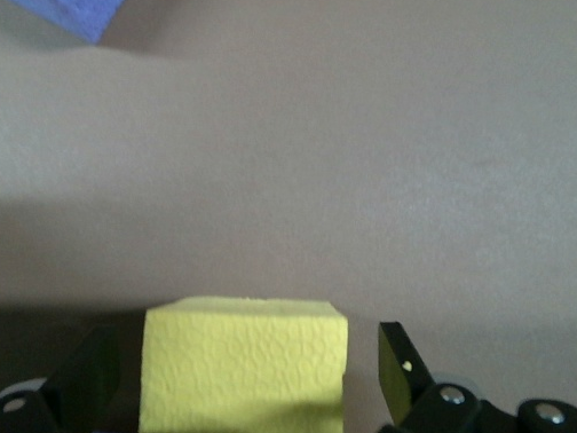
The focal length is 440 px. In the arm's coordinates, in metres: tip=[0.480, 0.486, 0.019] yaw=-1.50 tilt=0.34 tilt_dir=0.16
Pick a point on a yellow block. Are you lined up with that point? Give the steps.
Yellow block: pixel (236, 369)
Going straight down, the gripper lands at: (249, 329)
Gap right in the picture ≈ 0.000 m
Gap up in the picture ≈ -0.007 m
Picture right, in the arm's axes = (cos(yaw), sin(yaw)) = (cos(-1.50), sin(-1.50)) = (0.071, -0.997)
Picture up, in the arm's axes = (-sin(yaw), cos(yaw)) = (0.997, 0.071)
Move = gap right · picture right + gap up · picture up = 0.000 · (0.071, -0.997) + (-0.007) · (0.997, 0.071) = (-0.007, 0.000) m
Target = tip + move = (0.480, 0.486) + (-0.007, 0.000) = (0.473, 0.486) m
Distance to move = √((-0.007)² + 0.000²) = 0.007 m
Lined up (within 0.02 m)? 0.007 < 0.02, so yes
